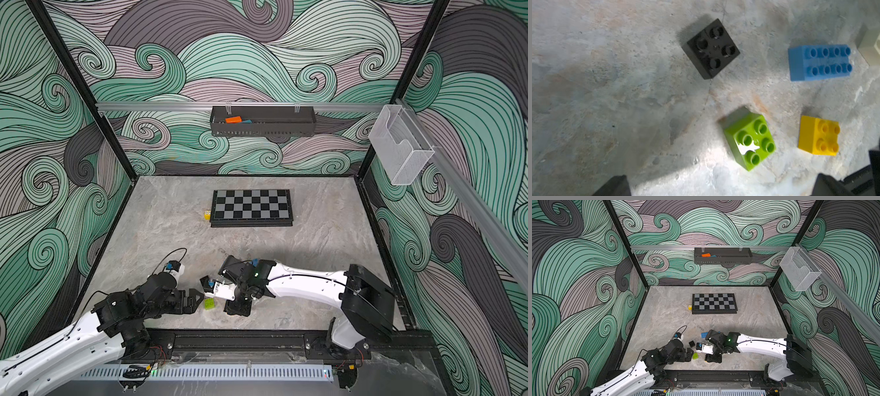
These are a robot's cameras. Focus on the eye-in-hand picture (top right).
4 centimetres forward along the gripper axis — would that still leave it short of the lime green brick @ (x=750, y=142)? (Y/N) Y
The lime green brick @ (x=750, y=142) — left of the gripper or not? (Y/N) N
